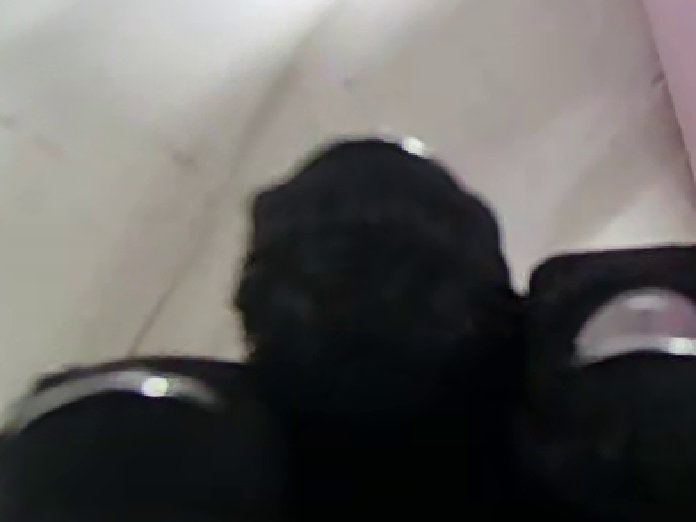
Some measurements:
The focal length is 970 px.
**Question:** Find the distance between pixel column 141, row 79 and the camera. [inches] Round it.
**Answer:** 5 inches

**Question:** Looking at this photo, what's the depth of pixel column 289, row 150, in inches? Round it.
**Answer:** 6 inches

**Question:** Estimate depth: pixel column 202, row 232. [inches] Round it.
**Answer:** 6 inches

**Question:** How far is pixel column 198, row 116 from me, looking through this camera, in inches? Round it.
**Answer:** 6 inches

**Question:** Give the depth of pixel column 178, row 236 relative to the camera. [inches] Round it.
**Answer:** 6 inches

**Question:** Give an estimate of the distance between pixel column 95, row 111 and pixel column 178, row 236. [inches] Round it.
**Answer:** 1 inch

**Question:** From the camera, how far is pixel column 95, row 111, in inches? Round it.
**Answer:** 5 inches

**Question:** I want to know how far pixel column 173, row 129 is from the camera. [inches] Round it.
**Answer:** 6 inches

